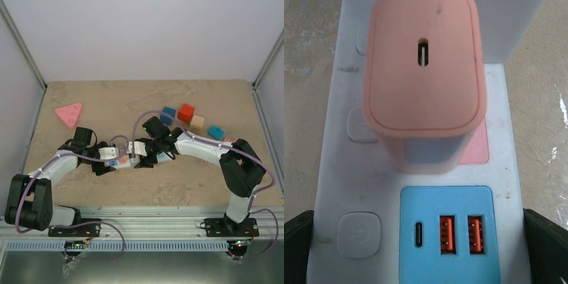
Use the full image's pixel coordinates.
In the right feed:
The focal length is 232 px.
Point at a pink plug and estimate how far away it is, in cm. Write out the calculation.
Pixel: (423, 77)
Edge pixels: (363, 87), (485, 87)
Size in the image = 485 − 363 = 122 px
Actual size ≈ 2.8 cm
Distance from the camera = focal length × actual size / size in the image = 232 × 2.8 / 122 = 5.3 cm
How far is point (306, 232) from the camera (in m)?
0.078
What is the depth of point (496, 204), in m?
0.085
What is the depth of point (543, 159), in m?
0.139
